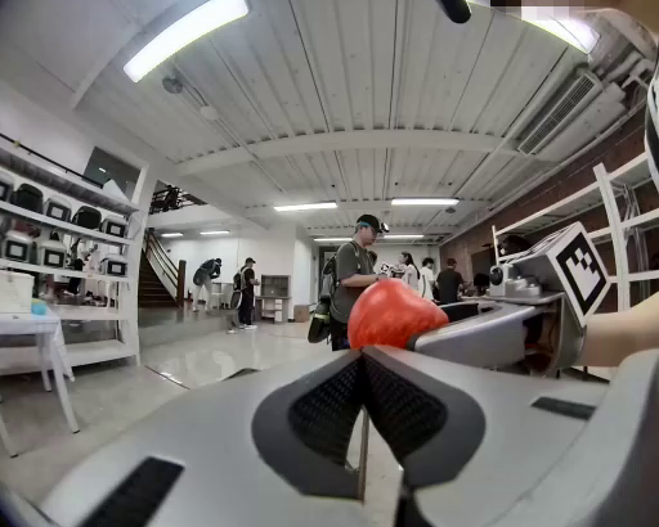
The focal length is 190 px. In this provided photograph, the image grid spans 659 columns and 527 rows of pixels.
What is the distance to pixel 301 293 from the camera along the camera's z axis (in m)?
5.039

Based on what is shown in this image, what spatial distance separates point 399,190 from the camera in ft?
11.199

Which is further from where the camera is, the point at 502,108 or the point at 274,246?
the point at 274,246

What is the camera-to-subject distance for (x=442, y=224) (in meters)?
4.284

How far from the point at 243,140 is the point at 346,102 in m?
1.418

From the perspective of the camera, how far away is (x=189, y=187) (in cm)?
294.9

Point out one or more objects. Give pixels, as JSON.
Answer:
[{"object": "apple", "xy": [391, 314]}]

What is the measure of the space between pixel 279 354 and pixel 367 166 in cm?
316.2

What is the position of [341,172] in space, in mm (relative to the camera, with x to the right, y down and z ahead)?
(186, -1491, 2988)

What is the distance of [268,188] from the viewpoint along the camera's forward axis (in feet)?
11.709

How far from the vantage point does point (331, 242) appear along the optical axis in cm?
524.1

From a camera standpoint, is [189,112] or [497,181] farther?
[497,181]

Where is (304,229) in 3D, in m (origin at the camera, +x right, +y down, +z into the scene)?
(-0.687, -0.926, 5.215)

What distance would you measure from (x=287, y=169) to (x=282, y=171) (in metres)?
0.123

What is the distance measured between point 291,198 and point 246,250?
1.985 m

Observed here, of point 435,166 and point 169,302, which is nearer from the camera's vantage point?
point 435,166

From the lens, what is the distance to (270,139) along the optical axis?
2.213 metres

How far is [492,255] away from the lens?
104.78 inches
